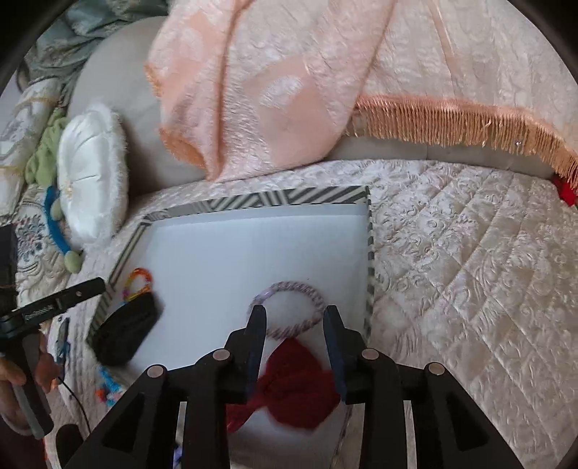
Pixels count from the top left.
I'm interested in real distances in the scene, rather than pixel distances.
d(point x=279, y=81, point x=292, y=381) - 12 inches.
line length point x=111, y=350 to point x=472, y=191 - 17 inches.
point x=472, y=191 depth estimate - 7 inches.
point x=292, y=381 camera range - 5 inches.
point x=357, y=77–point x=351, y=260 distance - 7 inches.
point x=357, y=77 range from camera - 6 inches.
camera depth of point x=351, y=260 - 7 inches.
